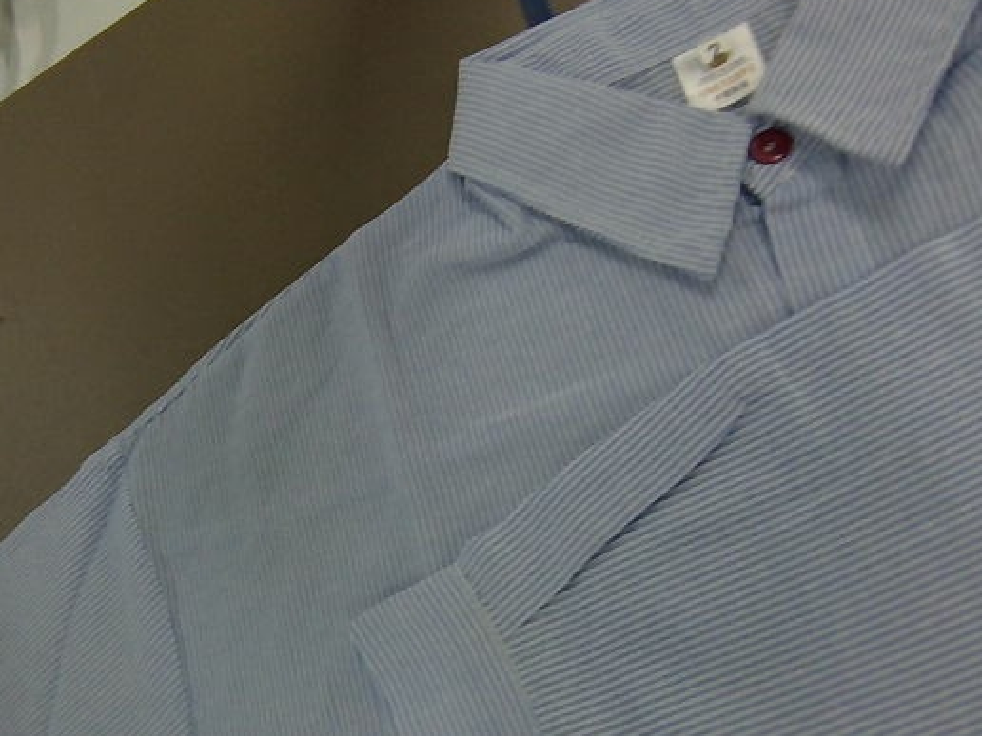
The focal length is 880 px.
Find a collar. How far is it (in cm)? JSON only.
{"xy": [636, 170], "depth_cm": 29.5}
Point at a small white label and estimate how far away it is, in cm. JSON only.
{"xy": [722, 71], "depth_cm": 29.3}
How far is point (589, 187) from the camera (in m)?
0.300
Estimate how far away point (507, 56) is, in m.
0.327
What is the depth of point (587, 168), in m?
0.301
